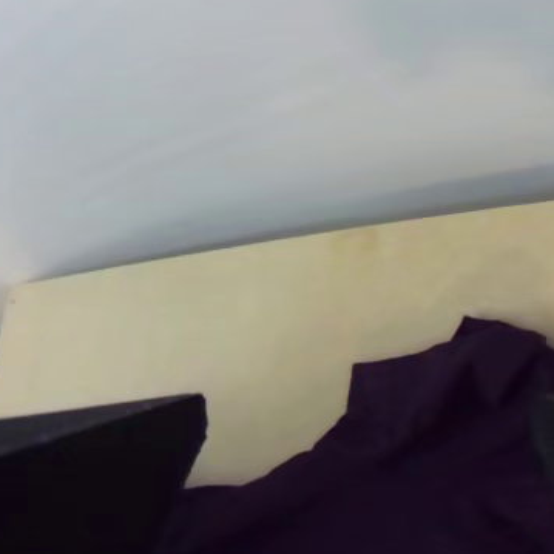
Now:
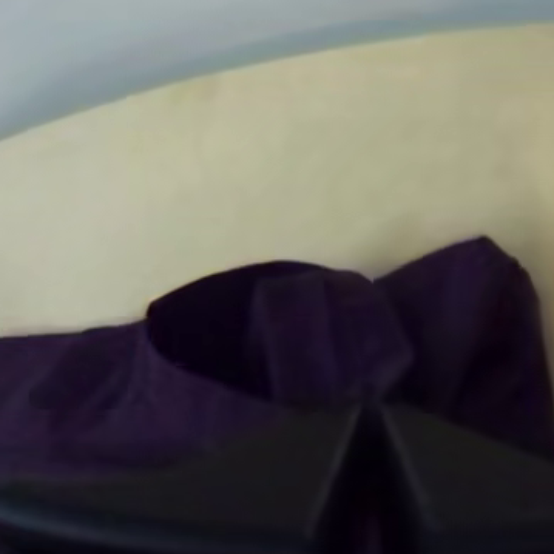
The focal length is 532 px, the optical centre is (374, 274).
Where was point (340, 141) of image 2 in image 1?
[496, 289]
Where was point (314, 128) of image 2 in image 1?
[472, 278]
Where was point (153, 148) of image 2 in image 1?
[319, 288]
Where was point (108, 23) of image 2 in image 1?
[260, 171]
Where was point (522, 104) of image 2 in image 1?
out of view
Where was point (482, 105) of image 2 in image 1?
out of view
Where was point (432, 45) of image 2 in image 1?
out of view
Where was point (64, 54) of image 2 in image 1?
[209, 193]
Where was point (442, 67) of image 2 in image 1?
out of view
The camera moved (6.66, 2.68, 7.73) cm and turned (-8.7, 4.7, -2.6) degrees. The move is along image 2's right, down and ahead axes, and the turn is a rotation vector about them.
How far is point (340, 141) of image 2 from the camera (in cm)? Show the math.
Same point in image 1: (496, 289)
Lens distortion: small
Without the rotation = (496, 289) rotated by (8.7, -4.7, 2.6) degrees = (452, 213)
Parallax in x = 452 − 340 = 112 px
Pixels from centre = 452 − 374 = 78 px
Depth = (focal length × move right − pixels from centre × move ahead) ÷ parallax = (532 × 6.66 − 78 × 7.73) ÷ 112 = (3543.12 − 602.94) ÷ 112 = 2940.18 ÷ 112 = 26.3 cm
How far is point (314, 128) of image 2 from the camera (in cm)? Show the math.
Same point in image 1: (472, 278)
Lens distortion: small
Without the rotation = (472, 278) rotated by (8.7, -4.7, 2.6) degrees = (430, 201)
Parallax in x = 430 − 314 = 116 px
Pixels from centre = 430 − 374 = 56 px
Depth = (focal length × move right − pixels from centre × move ahead) ÷ parallax = (532 × 6.66 − 56 × 7.73) ÷ 116 = (3543.12 − 432.88) ÷ 116 = 3110.24 ÷ 116 = 26.8 cm
